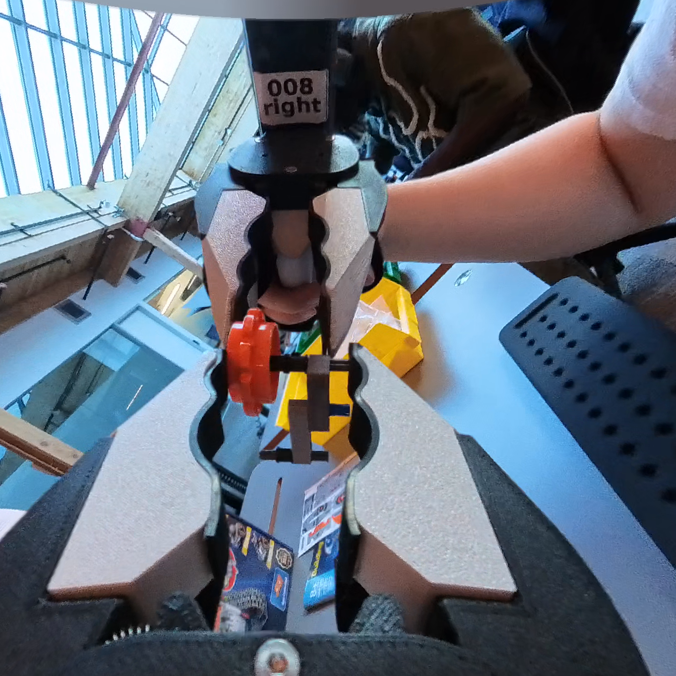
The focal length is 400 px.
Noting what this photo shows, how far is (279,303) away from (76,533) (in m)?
0.197

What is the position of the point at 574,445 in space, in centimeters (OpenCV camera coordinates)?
(19.5, 9.4, 35.5)

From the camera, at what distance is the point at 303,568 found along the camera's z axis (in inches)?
21.24

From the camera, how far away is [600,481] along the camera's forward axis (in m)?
0.317

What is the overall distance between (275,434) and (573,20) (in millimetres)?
1130

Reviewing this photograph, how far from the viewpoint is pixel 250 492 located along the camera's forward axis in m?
0.929

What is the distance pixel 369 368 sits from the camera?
119 mm

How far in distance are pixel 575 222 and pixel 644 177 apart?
4.5cm

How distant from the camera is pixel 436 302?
75.9 cm

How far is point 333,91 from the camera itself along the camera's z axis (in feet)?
0.769

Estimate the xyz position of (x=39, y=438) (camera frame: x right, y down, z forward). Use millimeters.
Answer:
(-2351, 790, 2792)

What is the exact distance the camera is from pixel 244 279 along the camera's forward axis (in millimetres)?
179

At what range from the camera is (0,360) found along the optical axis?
4.476 m

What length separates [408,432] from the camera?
94 mm

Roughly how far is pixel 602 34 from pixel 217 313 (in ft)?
4.107

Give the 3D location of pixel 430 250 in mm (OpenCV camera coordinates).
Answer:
(72, -69, 355)

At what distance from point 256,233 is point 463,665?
0.186m
